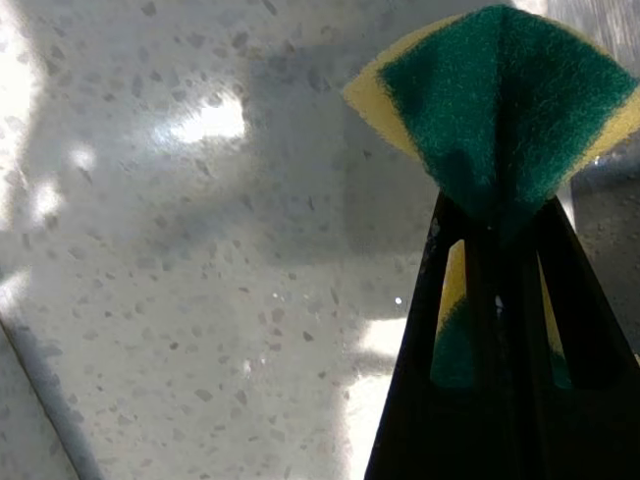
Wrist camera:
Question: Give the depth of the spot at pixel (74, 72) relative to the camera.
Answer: 0.158 m

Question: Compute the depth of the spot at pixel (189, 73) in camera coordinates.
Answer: 0.157 m

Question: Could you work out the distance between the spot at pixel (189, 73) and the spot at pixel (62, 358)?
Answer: 0.085 m

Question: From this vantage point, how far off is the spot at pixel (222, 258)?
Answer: 0.175 m

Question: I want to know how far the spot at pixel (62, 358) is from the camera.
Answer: 0.186 m

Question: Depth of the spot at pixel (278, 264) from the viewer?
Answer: 0.175 m

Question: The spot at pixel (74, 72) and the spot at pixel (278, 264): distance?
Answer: 0.066 m

